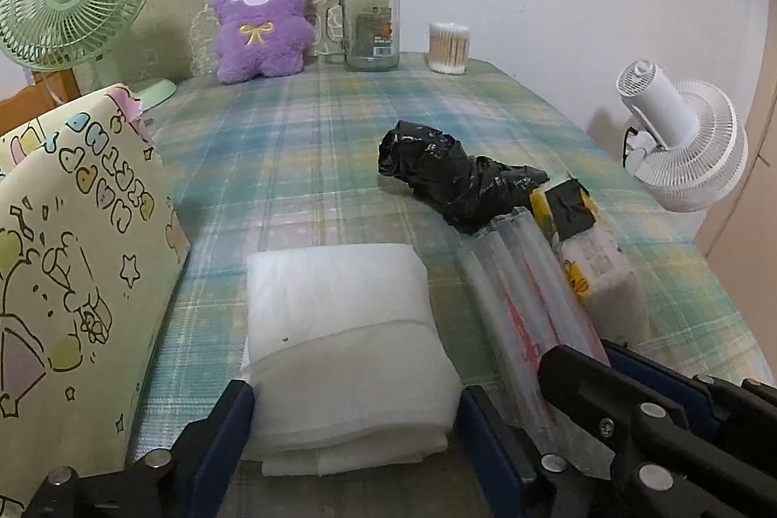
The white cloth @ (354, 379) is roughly 2.5 inches across.
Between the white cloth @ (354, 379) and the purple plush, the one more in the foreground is the white cloth.
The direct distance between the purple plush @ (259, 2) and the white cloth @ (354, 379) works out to 19.0 inches.
